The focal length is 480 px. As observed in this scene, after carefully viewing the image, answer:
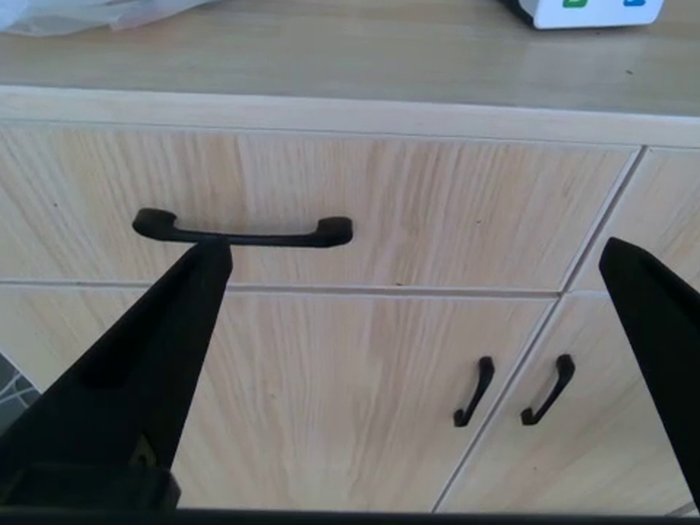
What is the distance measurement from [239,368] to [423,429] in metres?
0.210

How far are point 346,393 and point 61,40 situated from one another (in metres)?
0.340

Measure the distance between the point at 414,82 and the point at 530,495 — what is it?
63.3cm

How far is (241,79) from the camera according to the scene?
0.828ft

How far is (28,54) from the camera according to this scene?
26.3cm

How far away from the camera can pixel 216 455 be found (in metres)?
0.581

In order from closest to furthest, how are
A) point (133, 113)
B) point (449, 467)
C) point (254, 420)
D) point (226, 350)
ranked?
point (133, 113) < point (226, 350) < point (254, 420) < point (449, 467)

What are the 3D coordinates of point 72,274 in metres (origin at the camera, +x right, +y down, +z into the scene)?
(-0.194, 0.009, 0.348)

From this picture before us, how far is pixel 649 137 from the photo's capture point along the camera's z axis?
0.850 feet

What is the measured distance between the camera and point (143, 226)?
0.969 feet

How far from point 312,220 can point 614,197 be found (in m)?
0.194

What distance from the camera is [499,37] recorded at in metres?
0.284

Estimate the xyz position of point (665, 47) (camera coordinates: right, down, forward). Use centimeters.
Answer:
(19.6, -13.4, 28.4)

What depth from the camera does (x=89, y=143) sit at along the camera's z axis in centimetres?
27.2

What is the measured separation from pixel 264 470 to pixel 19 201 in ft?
1.445

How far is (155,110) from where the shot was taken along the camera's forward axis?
0.829ft

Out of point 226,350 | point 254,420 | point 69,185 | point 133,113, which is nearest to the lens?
point 133,113

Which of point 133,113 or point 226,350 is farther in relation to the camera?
point 226,350

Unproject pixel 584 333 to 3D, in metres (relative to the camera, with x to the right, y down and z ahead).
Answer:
(0.193, 0.058, 0.382)

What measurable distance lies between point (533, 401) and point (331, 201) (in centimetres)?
30.7

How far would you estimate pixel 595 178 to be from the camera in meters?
0.284

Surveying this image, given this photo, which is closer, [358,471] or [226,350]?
[226,350]

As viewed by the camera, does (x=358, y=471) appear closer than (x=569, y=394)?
No
